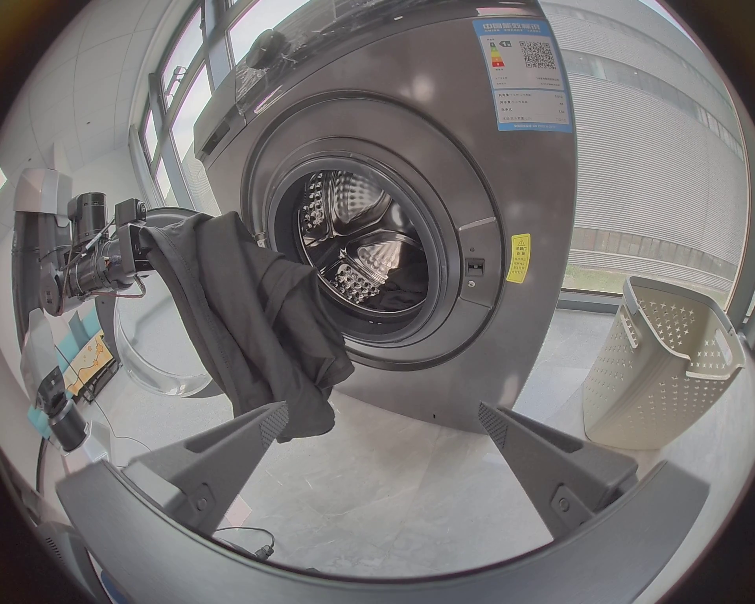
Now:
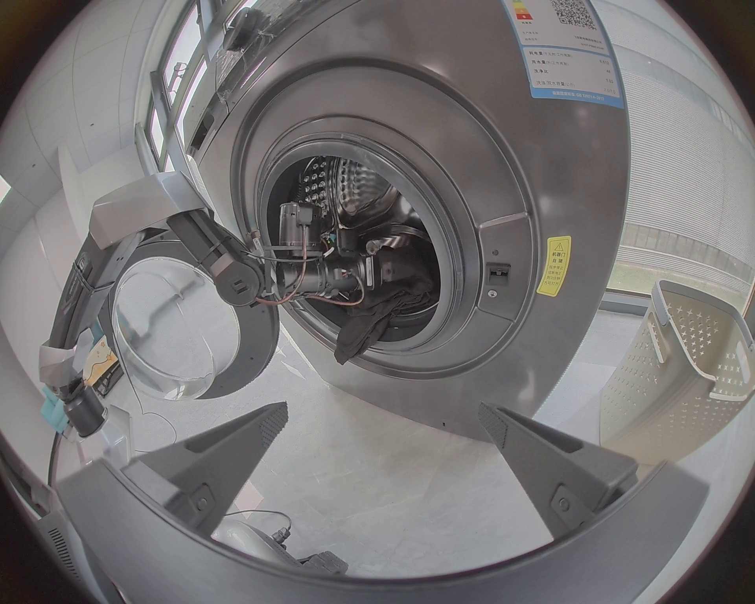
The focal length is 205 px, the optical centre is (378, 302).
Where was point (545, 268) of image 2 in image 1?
[511, 260]
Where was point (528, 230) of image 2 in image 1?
[496, 230]
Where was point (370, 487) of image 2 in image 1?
[365, 482]
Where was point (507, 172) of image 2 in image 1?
[478, 185]
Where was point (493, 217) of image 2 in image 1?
[470, 221]
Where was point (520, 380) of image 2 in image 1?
[501, 363]
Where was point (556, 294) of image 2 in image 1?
[522, 281]
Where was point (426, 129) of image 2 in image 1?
[416, 152]
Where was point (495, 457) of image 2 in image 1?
[485, 447]
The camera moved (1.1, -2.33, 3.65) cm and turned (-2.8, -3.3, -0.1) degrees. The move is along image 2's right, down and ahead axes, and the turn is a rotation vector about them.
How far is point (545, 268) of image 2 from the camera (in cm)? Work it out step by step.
Match in image 1: (511, 260)
Lens distortion: too large to triangulate
Estimated depth ≈ 13.5 cm
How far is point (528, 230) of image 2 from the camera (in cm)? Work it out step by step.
Match in image 1: (496, 230)
Lens distortion: too large to triangulate
Estimated depth ≈ 12.8 cm
